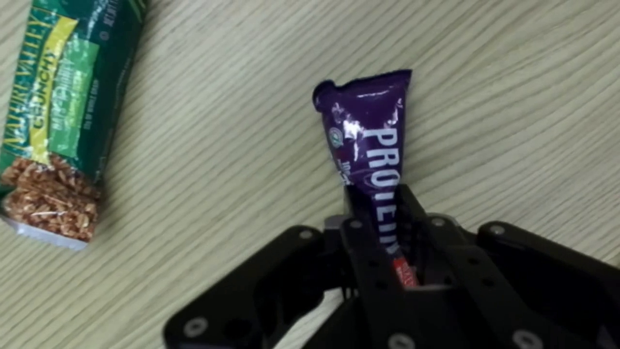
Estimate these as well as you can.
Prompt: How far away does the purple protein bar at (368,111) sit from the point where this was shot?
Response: ~15.6 cm

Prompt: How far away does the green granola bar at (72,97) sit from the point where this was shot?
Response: ~15.8 cm

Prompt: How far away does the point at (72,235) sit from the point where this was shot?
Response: ~17.5 cm

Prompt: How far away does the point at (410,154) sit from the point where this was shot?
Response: ~18.2 cm

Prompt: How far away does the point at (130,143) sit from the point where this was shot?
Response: ~18.5 cm

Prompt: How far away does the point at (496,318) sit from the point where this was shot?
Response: ~7.5 cm

